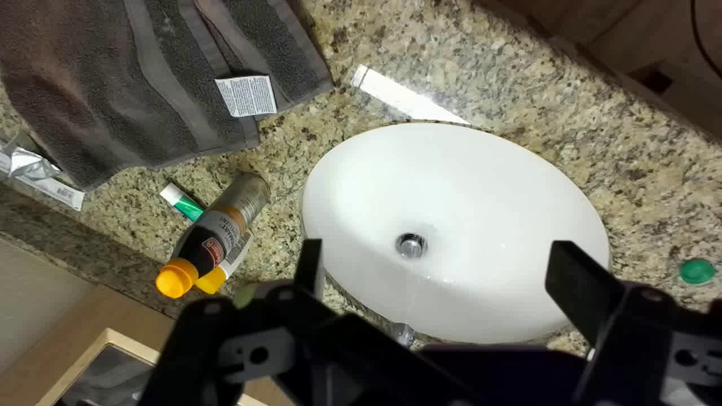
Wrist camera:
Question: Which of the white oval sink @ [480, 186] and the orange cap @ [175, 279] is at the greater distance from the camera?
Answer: the white oval sink

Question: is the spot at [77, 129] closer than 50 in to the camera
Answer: yes

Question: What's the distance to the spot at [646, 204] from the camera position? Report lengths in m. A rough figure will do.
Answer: 0.45 m

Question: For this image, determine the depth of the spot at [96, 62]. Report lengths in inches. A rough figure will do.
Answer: 19 in

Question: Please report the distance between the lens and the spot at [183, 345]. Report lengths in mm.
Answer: 94 mm

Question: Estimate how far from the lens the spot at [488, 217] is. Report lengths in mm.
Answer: 524 mm

